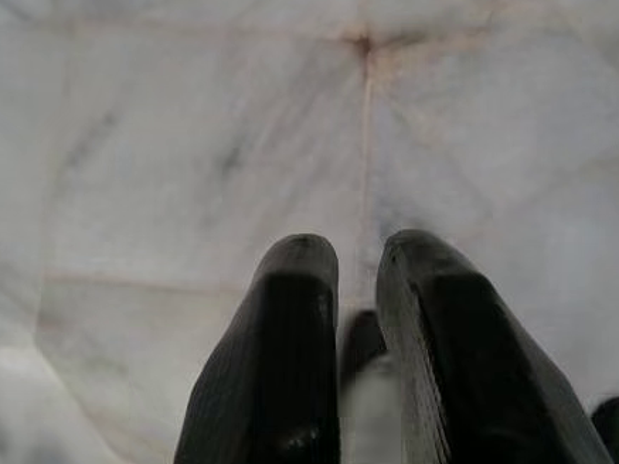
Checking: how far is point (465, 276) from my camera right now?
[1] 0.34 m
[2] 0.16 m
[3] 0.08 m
3
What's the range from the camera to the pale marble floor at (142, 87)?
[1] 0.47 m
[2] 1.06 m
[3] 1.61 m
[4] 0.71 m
4
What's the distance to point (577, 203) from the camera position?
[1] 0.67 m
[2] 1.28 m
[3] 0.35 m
1
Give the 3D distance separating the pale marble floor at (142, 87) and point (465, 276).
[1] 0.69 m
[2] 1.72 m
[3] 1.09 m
1
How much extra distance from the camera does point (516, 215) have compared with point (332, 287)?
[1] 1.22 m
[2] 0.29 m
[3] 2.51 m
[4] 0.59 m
4
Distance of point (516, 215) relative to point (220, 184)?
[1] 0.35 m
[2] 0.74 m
1
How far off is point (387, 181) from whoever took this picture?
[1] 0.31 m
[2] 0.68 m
2
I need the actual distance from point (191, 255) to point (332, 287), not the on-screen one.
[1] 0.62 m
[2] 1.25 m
1
